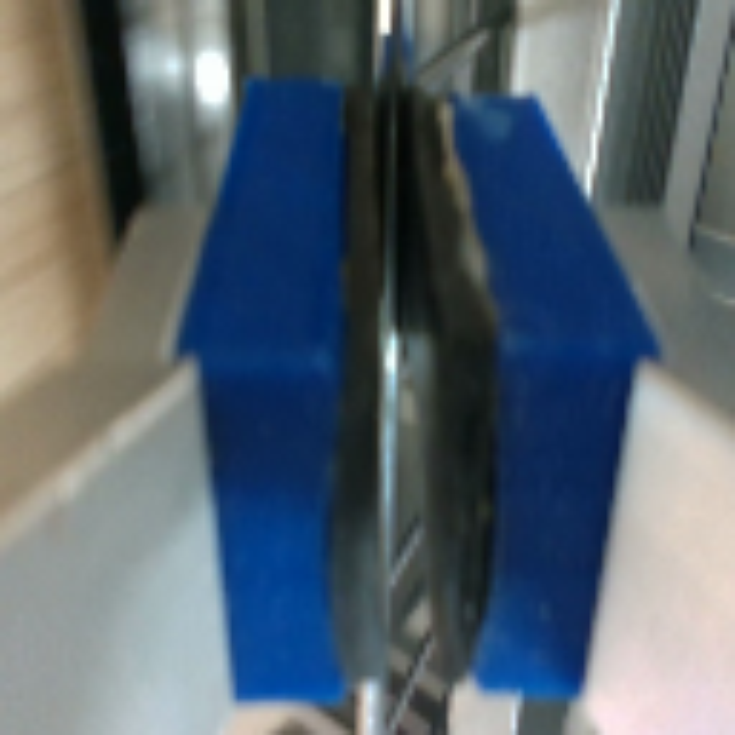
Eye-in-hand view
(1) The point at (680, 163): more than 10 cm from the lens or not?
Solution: yes
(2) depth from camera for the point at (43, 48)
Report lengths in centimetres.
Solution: 14.5
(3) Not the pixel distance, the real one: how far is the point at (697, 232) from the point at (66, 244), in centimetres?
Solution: 27.7
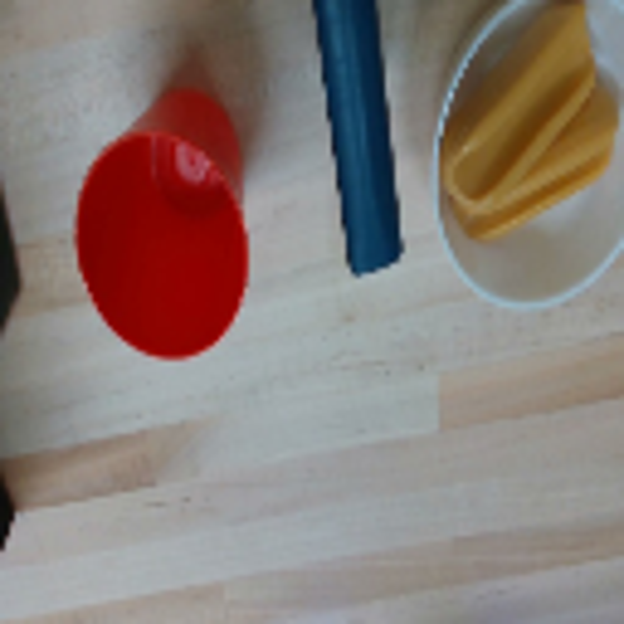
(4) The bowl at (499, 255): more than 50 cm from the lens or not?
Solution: no
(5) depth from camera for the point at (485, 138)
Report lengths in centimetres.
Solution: 29.9
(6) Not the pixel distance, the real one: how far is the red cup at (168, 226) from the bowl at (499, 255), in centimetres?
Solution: 17.8
